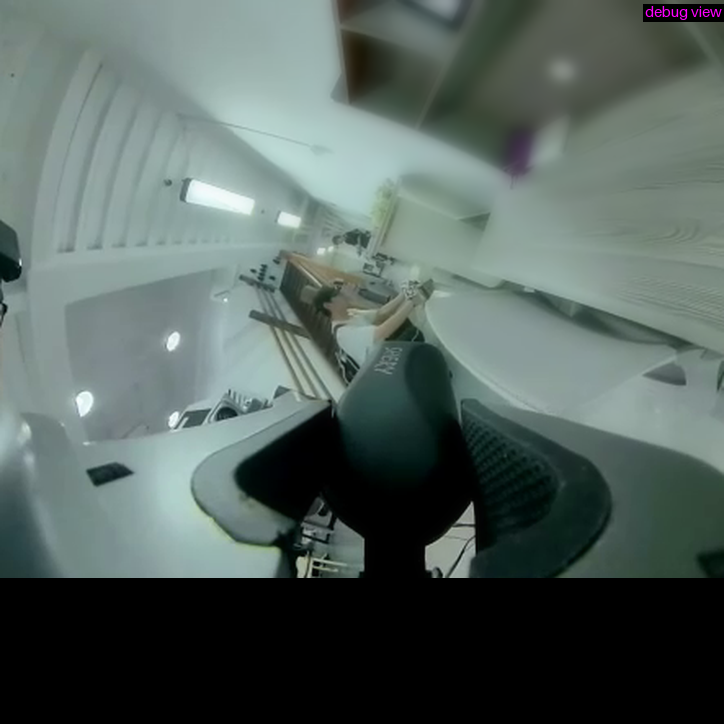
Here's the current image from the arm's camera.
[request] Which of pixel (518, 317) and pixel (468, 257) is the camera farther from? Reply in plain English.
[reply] The farther one is pixel (468, 257).
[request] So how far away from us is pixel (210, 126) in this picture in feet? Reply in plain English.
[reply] The depth is 5.8 ft.
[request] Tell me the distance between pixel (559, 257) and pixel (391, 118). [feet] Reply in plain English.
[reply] approx 1.9 ft
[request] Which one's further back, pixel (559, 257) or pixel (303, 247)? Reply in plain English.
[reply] That would be pixel (303, 247).
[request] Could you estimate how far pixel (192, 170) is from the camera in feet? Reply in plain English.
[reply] About 6.8 ft.
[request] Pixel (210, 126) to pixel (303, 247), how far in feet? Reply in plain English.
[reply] roughly 10.4 ft
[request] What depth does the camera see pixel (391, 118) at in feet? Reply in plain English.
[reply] It's roughly 2.1 ft from the lens.
